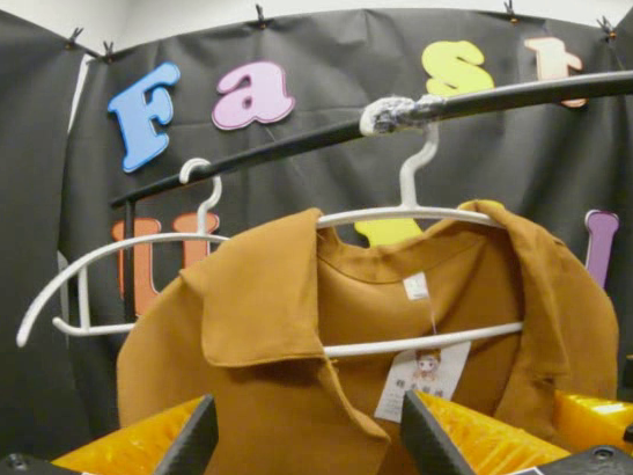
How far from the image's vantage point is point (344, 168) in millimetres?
824

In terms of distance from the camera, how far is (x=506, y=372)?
0.208 metres

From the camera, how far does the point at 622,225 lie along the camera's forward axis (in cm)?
66.7

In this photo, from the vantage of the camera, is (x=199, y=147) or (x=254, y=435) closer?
(x=254, y=435)

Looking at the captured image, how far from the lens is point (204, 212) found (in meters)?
0.376

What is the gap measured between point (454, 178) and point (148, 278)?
0.760 m

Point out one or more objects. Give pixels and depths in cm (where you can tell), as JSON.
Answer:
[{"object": "black rail", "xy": [553, 94], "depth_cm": 17.5}, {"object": "empty white hanger", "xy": [91, 268]}]

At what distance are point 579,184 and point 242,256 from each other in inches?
33.52

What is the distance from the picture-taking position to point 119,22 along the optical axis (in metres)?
1.450

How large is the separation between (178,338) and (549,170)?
2.822ft

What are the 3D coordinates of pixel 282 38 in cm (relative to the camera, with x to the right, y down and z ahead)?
(-9.0, -62.5, 88.7)

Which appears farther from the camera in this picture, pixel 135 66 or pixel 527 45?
pixel 135 66

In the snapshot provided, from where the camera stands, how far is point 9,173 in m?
0.650

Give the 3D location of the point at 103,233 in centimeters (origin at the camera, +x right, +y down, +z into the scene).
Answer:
(-55.3, -1.3, 84.8)

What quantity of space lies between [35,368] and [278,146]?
82.9cm

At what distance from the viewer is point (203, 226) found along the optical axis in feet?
1.237

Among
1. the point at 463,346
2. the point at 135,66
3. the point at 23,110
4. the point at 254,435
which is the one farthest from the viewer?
the point at 135,66

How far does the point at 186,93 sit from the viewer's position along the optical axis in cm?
89.0
